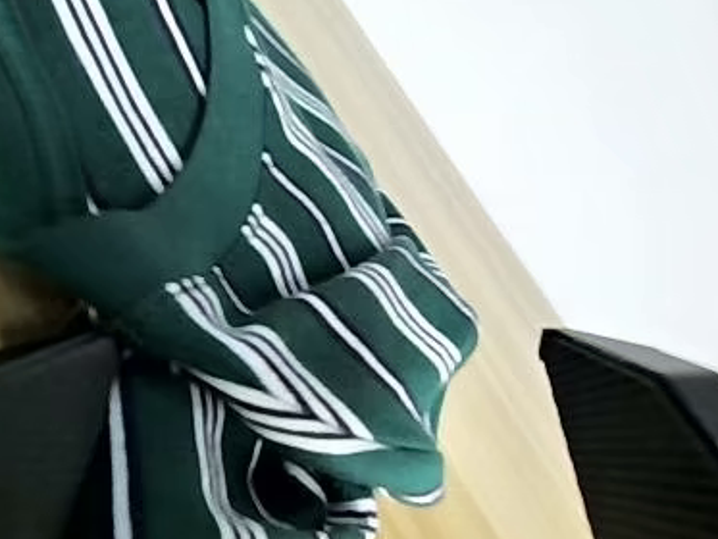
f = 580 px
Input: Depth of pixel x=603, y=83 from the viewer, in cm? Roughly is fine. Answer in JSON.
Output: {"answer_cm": 62}
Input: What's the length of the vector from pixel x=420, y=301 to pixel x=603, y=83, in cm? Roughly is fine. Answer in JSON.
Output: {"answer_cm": 54}
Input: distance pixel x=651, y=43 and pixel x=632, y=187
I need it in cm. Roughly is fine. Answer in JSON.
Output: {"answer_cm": 13}
